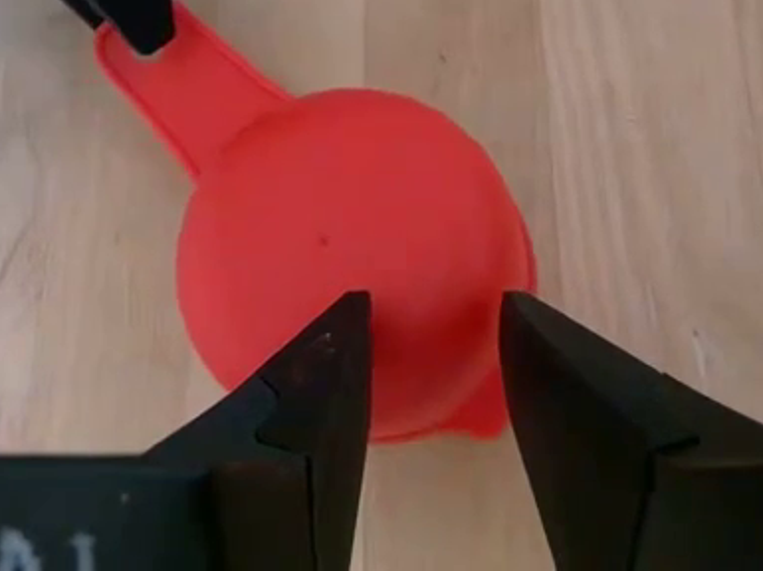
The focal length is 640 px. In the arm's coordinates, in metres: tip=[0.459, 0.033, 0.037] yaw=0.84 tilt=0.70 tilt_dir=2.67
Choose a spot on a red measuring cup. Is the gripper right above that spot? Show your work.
Red measuring cup: pixel (349, 201)
Spot straight below the gripper: (438, 332)
Offset right in the picture ≈ -0.014 m
Offset up in the picture ≈ 0.023 m
Picture right, in the arm's axes = (cos(yaw), sin(yaw)) = (cos(0.84), sin(0.84)) = (0.667, 0.745)
Picture up, in the arm's axes = (-sin(yaw), cos(yaw)) = (-0.745, 0.667)
Move = offset right * picture right + offset up * picture up = -0.014 * (0.667, 0.745) + 0.023 * (-0.745, 0.667) = (-0.026, 0.005) m
Goal = tip + move = (0.459, 0.033) + (-0.026, 0.005) = (0.433, 0.038) m
Length of the move = sqrt((-0.026)^2 + 0.005^2) = 0.026 m
Lined up (within 0.02 m)? 0.026 >= 0.02, so no
